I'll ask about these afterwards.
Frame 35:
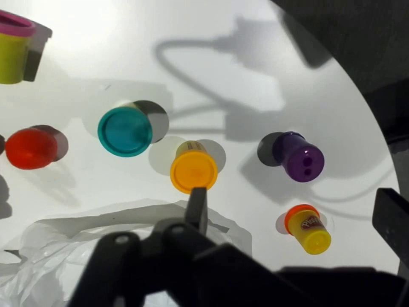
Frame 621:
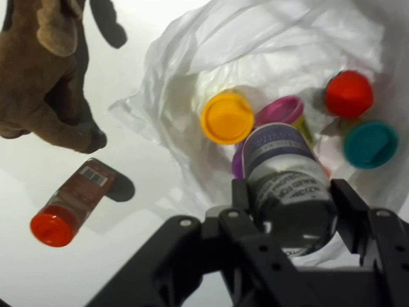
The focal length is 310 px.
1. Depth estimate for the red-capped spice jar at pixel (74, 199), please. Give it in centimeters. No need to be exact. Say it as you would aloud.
thirty-three centimetres
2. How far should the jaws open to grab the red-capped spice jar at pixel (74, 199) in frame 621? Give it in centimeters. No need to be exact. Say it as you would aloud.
four centimetres
